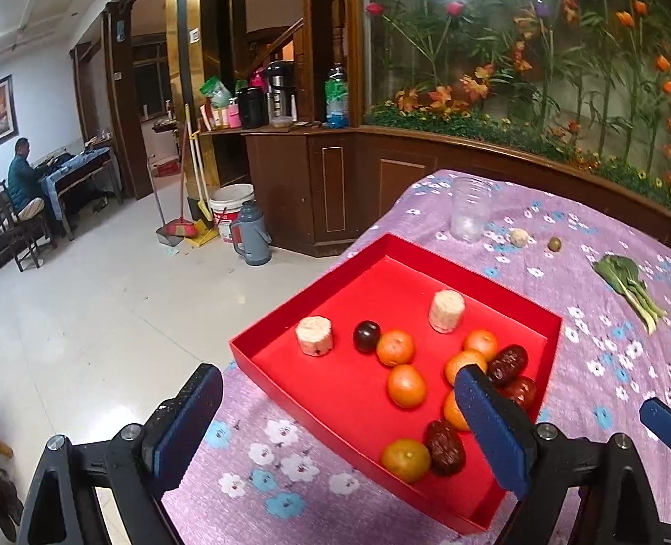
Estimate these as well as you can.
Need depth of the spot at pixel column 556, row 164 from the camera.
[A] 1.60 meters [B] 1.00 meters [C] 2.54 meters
[B] 1.00 meters

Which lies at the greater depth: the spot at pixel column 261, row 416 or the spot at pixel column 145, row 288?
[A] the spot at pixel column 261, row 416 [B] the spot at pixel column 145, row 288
[B] the spot at pixel column 145, row 288

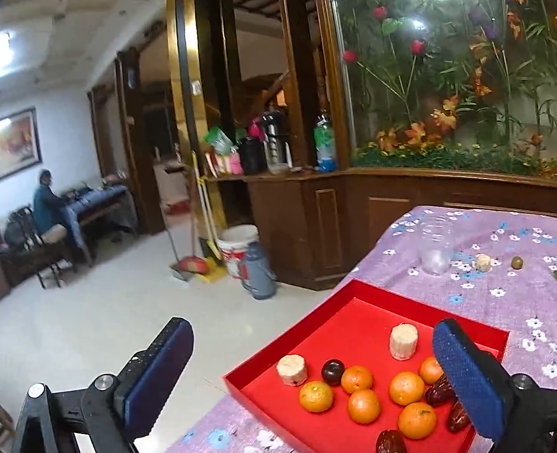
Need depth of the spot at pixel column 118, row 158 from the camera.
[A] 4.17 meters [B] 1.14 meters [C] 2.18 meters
[A] 4.17 meters

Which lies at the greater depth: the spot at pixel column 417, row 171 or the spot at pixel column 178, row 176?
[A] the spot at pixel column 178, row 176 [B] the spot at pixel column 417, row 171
[A] the spot at pixel column 178, row 176

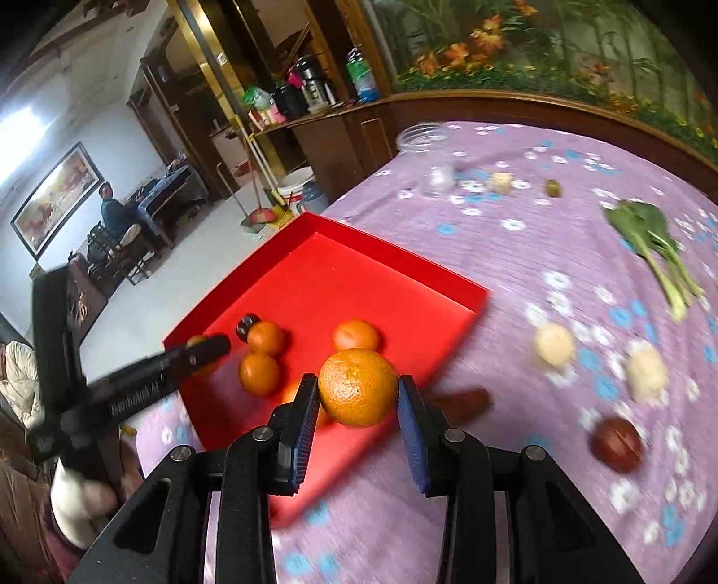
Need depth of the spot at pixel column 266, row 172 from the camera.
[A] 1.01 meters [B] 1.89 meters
[B] 1.89 meters

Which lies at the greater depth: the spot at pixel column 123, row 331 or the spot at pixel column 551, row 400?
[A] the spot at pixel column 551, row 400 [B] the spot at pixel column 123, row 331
[B] the spot at pixel column 123, row 331

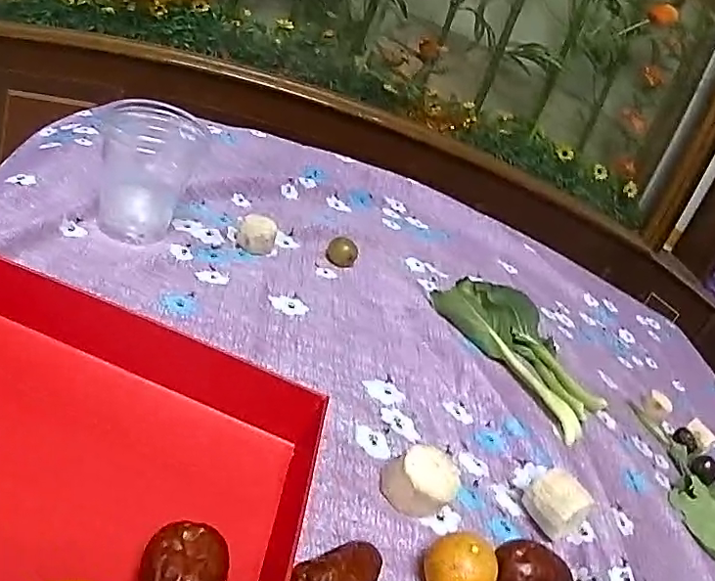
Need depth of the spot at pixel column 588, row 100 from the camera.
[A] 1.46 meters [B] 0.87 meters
[A] 1.46 meters

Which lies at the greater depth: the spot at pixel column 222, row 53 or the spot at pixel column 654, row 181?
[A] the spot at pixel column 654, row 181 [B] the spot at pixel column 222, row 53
[A] the spot at pixel column 654, row 181

